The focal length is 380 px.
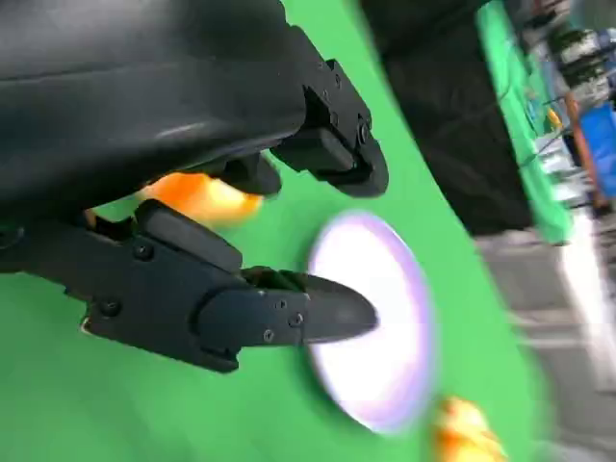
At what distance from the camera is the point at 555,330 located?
1.430 meters

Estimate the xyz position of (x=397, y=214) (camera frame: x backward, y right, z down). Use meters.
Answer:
(-0.476, 0.105, -0.023)

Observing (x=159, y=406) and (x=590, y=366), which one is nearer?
(x=159, y=406)

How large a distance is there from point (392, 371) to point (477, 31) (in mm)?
757

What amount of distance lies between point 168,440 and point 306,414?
4.45 inches

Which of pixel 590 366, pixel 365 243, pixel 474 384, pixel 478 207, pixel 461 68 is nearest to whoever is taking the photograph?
pixel 365 243

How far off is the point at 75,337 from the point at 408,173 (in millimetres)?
445

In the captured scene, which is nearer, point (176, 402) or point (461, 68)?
point (176, 402)

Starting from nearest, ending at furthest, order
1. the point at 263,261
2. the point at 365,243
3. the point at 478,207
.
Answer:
the point at 263,261 < the point at 365,243 < the point at 478,207

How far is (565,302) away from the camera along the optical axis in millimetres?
1263

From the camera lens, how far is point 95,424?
18.4 cm

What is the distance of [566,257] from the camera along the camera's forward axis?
1219mm

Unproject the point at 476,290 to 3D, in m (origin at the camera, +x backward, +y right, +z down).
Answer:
(-0.637, 0.276, 0.098)

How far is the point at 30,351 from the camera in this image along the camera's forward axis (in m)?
0.172

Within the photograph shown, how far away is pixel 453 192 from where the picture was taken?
1111 millimetres

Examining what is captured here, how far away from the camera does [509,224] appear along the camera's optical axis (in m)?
1.096

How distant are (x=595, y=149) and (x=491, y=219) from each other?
1.034 ft

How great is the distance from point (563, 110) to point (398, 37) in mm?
680

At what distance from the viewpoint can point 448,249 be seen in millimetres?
578

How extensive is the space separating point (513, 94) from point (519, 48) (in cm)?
11.9

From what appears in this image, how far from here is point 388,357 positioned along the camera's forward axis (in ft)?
1.259

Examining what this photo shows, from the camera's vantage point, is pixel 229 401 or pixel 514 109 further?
pixel 514 109

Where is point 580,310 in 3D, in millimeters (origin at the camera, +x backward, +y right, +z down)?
(-1277, 912, 267)
